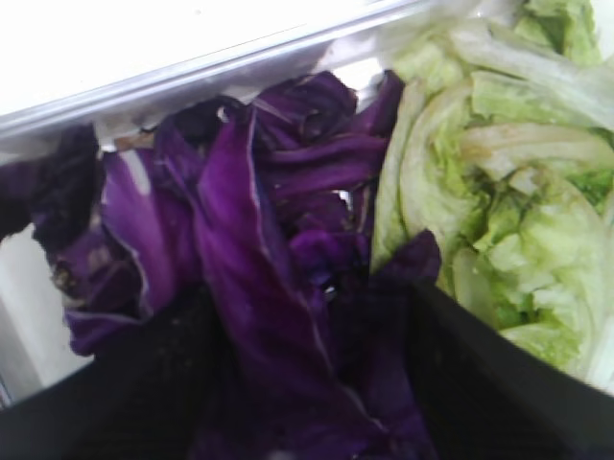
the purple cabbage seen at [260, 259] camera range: 111 mm
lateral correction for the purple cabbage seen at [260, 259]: left by 12 mm
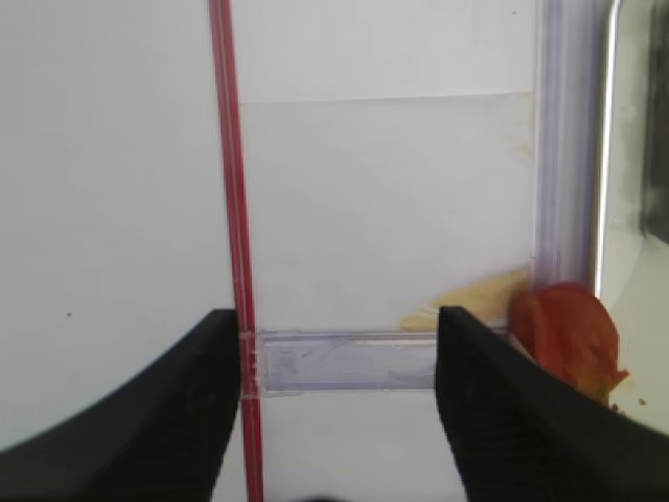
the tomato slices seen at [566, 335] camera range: 245 mm
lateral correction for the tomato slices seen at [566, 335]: right by 110 mm
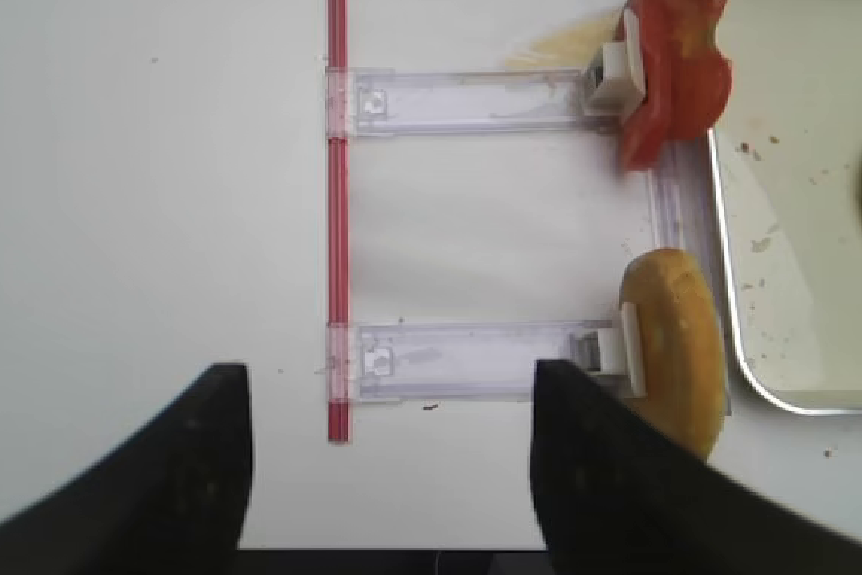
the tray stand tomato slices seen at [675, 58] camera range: 343 mm
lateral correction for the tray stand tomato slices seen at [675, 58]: right by 136 mm
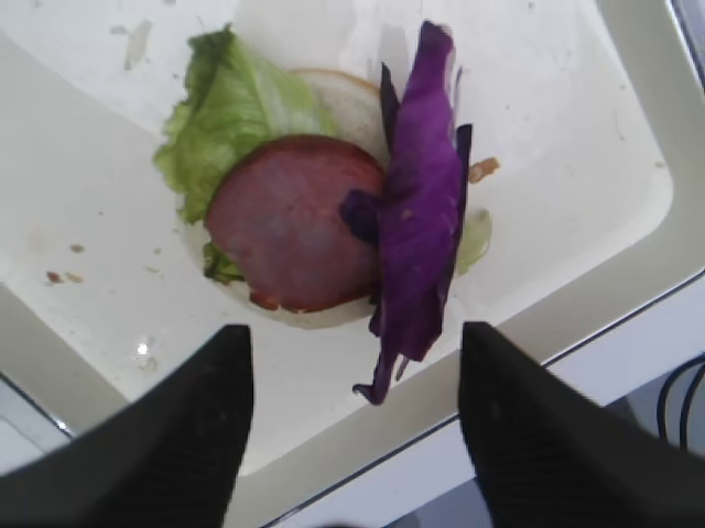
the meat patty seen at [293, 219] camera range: 165 mm
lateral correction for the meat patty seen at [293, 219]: left by 19 mm
